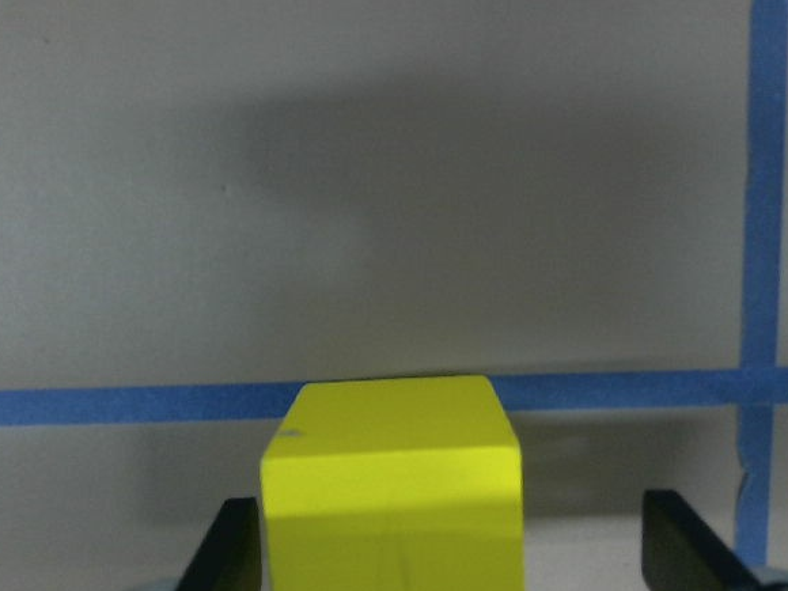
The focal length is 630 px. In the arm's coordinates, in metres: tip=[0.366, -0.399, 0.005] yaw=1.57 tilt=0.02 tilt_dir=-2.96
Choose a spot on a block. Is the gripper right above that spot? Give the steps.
Block: at (391, 477)
Where the gripper would land: (446, 509)
Offset right in the picture ~ -0.013 m
Offset up in the picture ~ 0.025 m
Picture right, in the arm's axes = (cos(yaw), sin(yaw)) = (cos(1.57), sin(1.57)) = (0.001, 1.000)
Picture up, in the arm's axes = (-sin(yaw), cos(yaw)) = (-1.000, 0.001)
Move = offset right * picture right + offset up * picture up = -0.013 * (0.001, 1.000) + 0.025 * (-1.000, 0.001) = (-0.025, -0.013) m
New position = tip + move = (0.366, -0.399) + (-0.025, -0.013) = (0.341, -0.412) m
Distance to move = sqrt((-0.025)**2 + (-0.013)**2) = 0.028 m
Lined up (within 0.02 m)? 0.028 >= 0.02, so no
